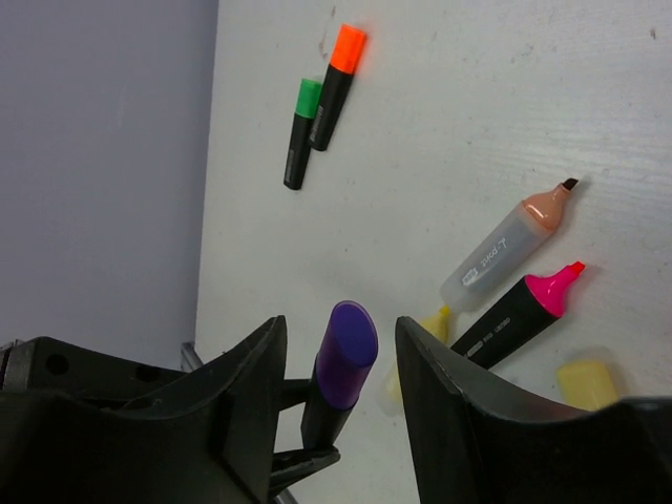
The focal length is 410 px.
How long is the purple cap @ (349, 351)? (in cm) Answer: It's about 3.7 cm long.
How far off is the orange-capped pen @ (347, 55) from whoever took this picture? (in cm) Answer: 33.3 cm, roughly.
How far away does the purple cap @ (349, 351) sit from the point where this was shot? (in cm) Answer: It's about 13.2 cm away.
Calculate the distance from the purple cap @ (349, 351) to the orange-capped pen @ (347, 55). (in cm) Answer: My estimate is 27.9 cm.
